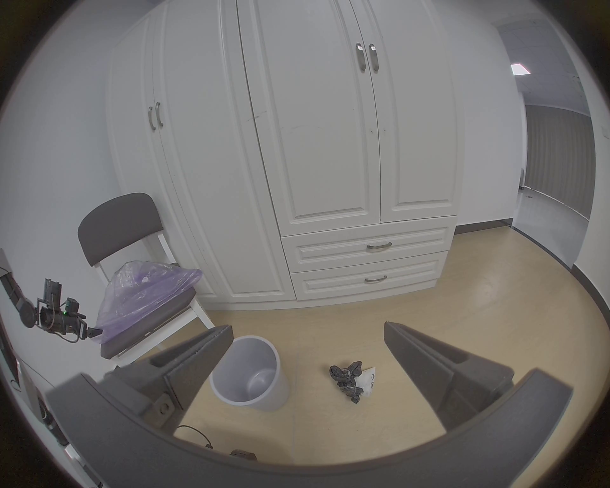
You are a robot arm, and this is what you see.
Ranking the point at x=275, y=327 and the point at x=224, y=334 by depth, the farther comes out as the point at x=275, y=327.
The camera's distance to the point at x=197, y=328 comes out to 80.4 centimeters.
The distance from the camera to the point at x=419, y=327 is 62.8 centimeters.
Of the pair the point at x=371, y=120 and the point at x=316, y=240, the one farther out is the point at x=316, y=240.
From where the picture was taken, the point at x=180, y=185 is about 54.4 centimeters away.
